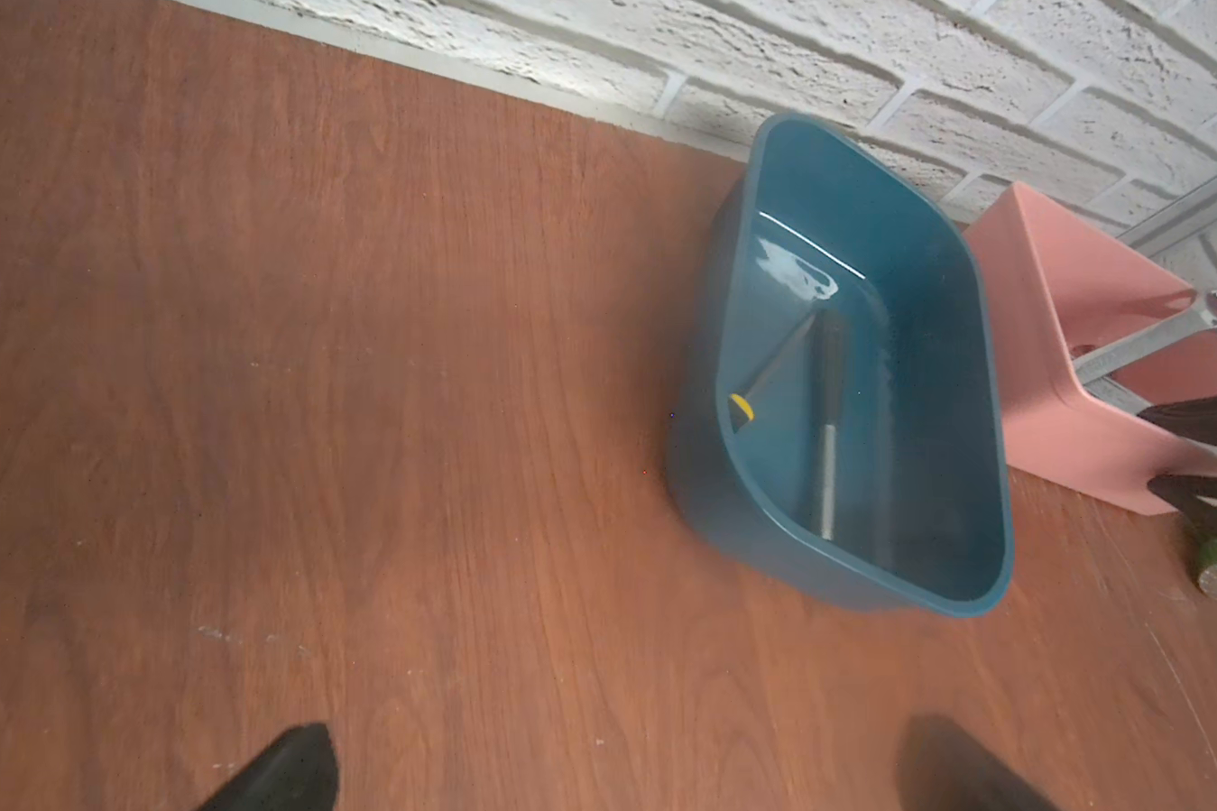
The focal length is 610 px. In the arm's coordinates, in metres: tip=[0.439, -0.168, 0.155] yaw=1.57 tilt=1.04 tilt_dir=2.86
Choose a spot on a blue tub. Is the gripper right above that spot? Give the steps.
Blue tub: at (843, 332)
Where the gripper would land: (449, 735)
Error right in the picture ~ 0.210 m
Error up in the picture ~ 0.206 m
Picture right, in the arm's axes = (cos(yaw), sin(yaw)) = (cos(1.57), sin(1.57)) = (0.001, 1.000)
Picture up, in the arm's axes = (-sin(yaw), cos(yaw)) = (-1.000, 0.001)
Move = error right * picture right + error up * picture up = 0.210 * (0.001, 1.000) + 0.206 * (-1.000, 0.001) = (-0.206, 0.210) m
Target = tip + move = (0.439, -0.168) + (-0.206, 0.210) = (0.233, 0.042) m
Length of the move = sqrt((-0.206)**2 + 0.210**2) = 0.294 m
Lined up (within 0.02 m)? 0.294 >= 0.02, so no
